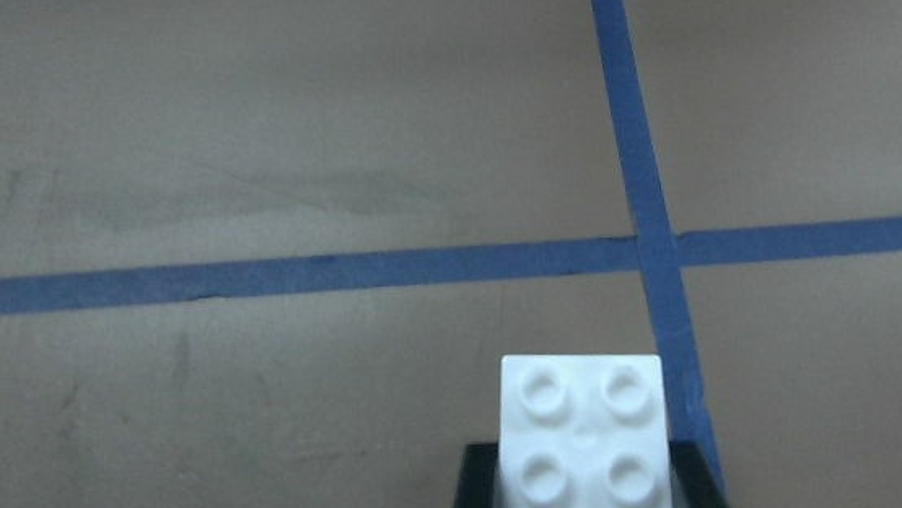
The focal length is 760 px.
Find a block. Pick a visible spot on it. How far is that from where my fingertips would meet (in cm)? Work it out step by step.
Where the fingertips would meet: pixel (580, 492), depth: about 16.0 cm
Block: pixel (583, 443), depth: about 14.3 cm
Ahead = object depth - fingertip depth = 14.3 - 16.0 = -1.7 cm
Right of the fingertips: about -0.1 cm
Down from the fingertips: about -1.5 cm
Distance = sqrt(ahead^2 + right^2 + down^2) = sqrt((-1.7)^2 + (-0.1)^2 + (-1.5)^2) = 2.3 cm
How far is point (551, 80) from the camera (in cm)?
23.0
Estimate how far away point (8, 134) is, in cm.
21.6
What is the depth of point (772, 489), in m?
0.175
